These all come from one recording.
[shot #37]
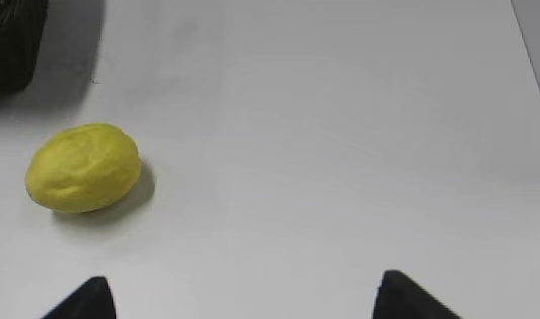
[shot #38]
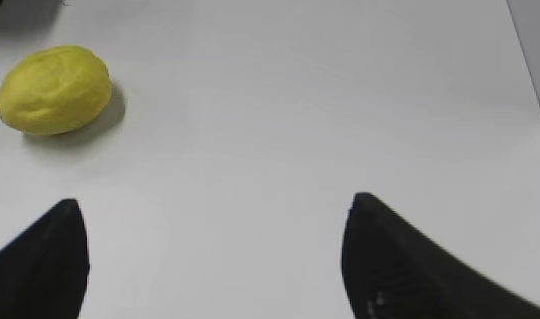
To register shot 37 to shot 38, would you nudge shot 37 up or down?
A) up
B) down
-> A) up
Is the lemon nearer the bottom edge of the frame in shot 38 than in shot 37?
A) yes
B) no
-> B) no
